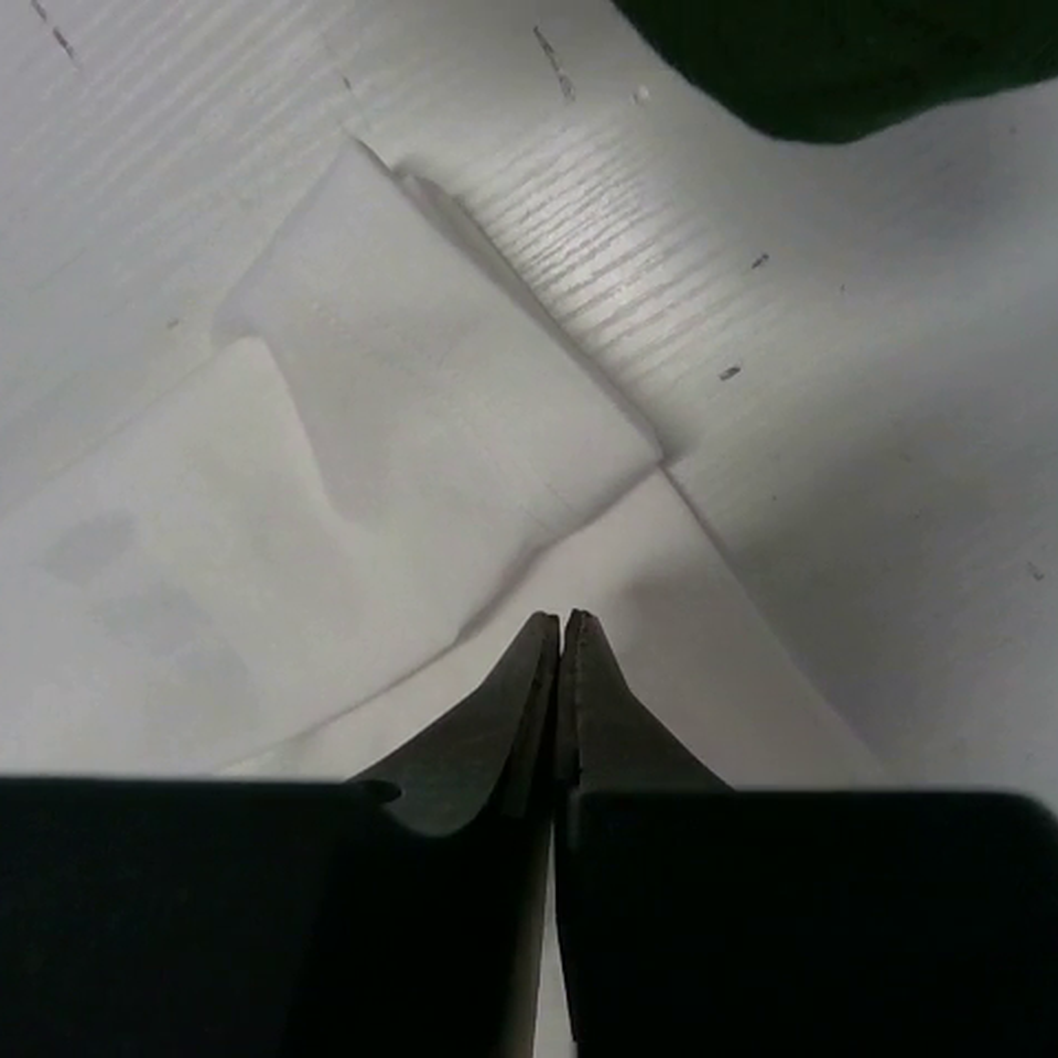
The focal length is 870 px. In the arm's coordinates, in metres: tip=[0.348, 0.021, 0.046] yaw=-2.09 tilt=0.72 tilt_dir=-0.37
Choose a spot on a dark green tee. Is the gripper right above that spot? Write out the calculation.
Dark green tee: at (818, 71)
Spot straight below the gripper: (594, 591)
Gap right in the image: about 0.033 m
Gap up in the image: about 0.071 m
Image right, in the arm's axes = (cos(yaw), sin(yaw)) = (cos(-2.09), sin(-2.09)) = (-0.496, -0.868)
Image up, in the arm's axes = (-sin(yaw), cos(yaw)) = (0.868, -0.496)
Move = gap right * image right + gap up * image up = 0.033 * (-0.496, -0.868) + 0.071 * (0.868, -0.496) = (0.045, -0.064) m
New position = tip + move = (0.348, 0.021) + (0.045, -0.064) = (0.393, -0.043) m
Length of the move = sqrt(0.045^2 + (-0.064)^2) = 0.078 m
Lined up (within 0.02 m)? 0.078 >= 0.02, so no
